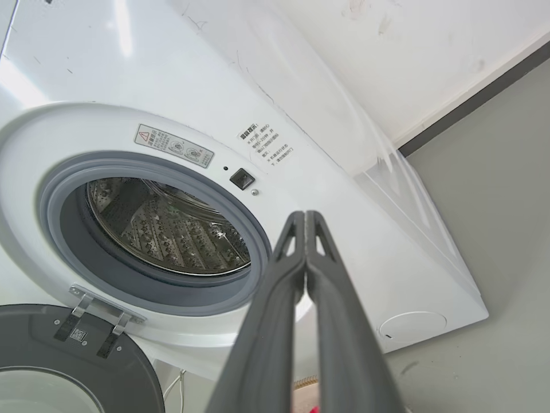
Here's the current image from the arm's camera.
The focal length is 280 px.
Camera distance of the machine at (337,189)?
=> Maybe 12.1 inches.
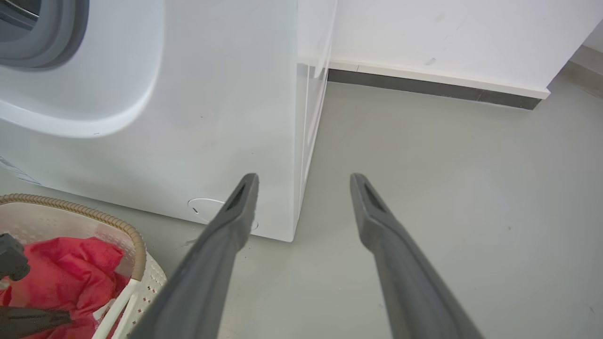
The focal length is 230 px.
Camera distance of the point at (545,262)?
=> Maybe 16.6 inches.
